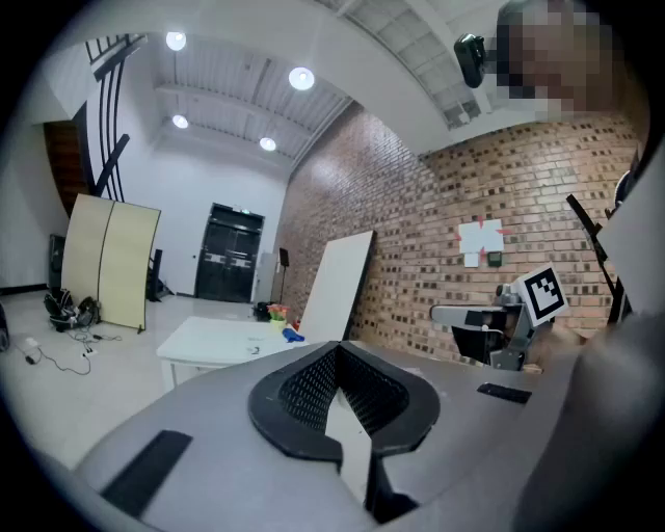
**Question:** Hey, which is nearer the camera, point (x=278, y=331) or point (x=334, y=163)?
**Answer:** Point (x=278, y=331).

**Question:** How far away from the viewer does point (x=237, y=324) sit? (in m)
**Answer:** 1.02 m.

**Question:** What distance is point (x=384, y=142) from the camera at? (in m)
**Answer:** 1.72 m.

